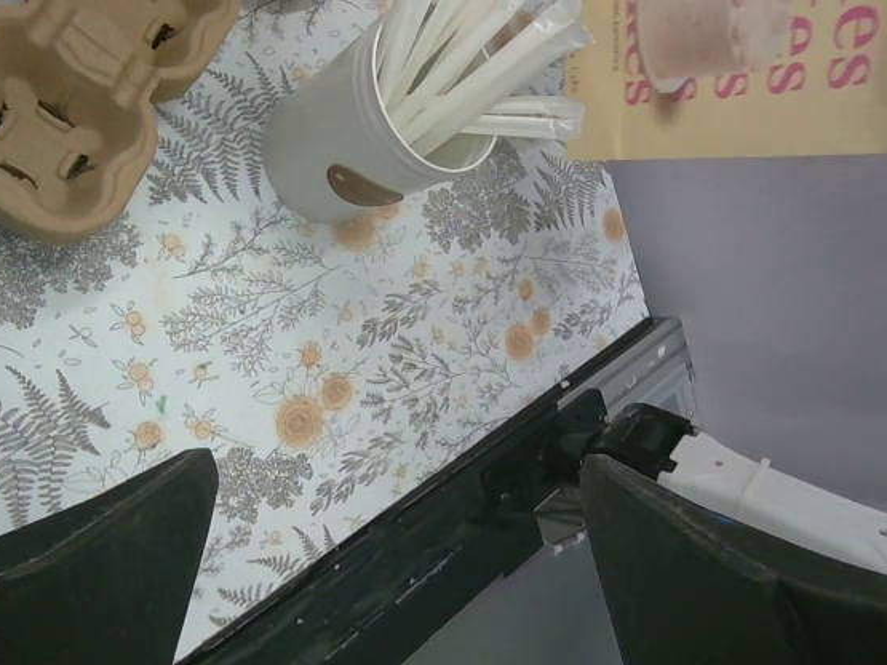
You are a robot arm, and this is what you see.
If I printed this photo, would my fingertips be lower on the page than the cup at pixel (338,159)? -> yes
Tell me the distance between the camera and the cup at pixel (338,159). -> 41.6 cm
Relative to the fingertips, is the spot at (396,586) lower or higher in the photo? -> lower
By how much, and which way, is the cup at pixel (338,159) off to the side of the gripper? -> 4.3 cm left
